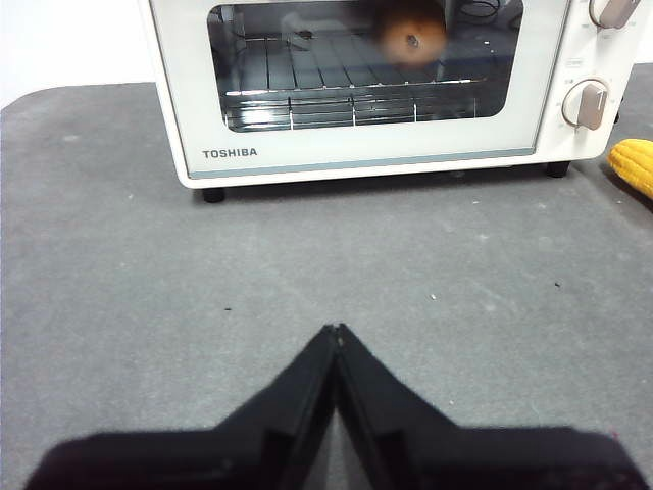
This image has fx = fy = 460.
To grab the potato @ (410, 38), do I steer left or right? The answer is right.
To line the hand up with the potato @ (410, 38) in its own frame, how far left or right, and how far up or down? Shift 54 mm right and 94 mm up.
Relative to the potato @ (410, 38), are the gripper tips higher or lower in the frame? In the frame, the gripper tips appear lower than the potato @ (410, 38).
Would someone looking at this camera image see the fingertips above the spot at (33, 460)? Yes.
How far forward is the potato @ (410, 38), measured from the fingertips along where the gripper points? Estimated 262 mm.
